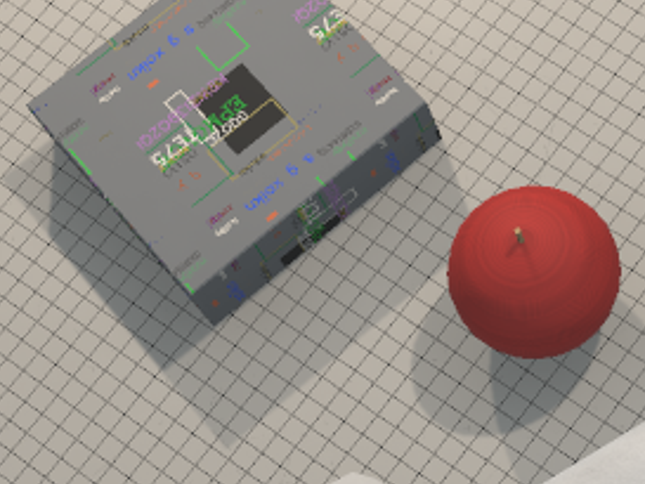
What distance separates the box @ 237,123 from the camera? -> About 104.6 centimeters.
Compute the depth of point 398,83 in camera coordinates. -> Its depth is about 103.5 centimeters.
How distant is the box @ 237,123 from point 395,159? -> It's about 7.2 centimeters.
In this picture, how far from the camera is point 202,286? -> About 101.9 centimeters.
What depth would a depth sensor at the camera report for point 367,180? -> 104.5 centimeters.
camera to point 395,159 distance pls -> 104.7 centimeters.
